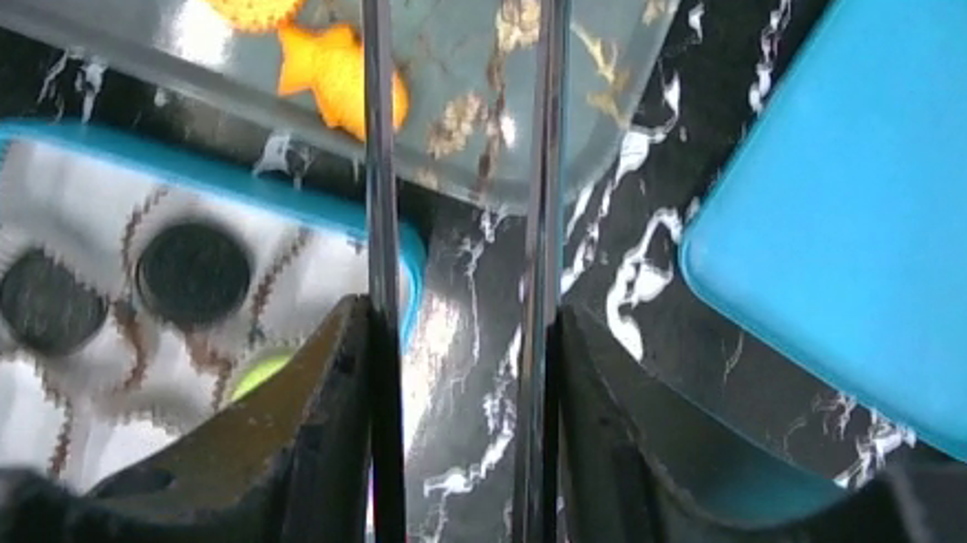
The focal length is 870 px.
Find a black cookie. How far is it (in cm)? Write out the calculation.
Location: (51, 312)
Endpoints: (5, 276), (86, 340)
Size in the image = sqrt((86 - 5)^2 + (340 - 276)^2) = 103 px
Real size: about 4.5 cm
Distance from the camera = focal length * real size / size in the image = 870 * 4.5 / 103 = 38.0 cm
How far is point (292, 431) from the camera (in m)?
0.088
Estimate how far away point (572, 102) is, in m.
0.379
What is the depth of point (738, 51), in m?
0.382
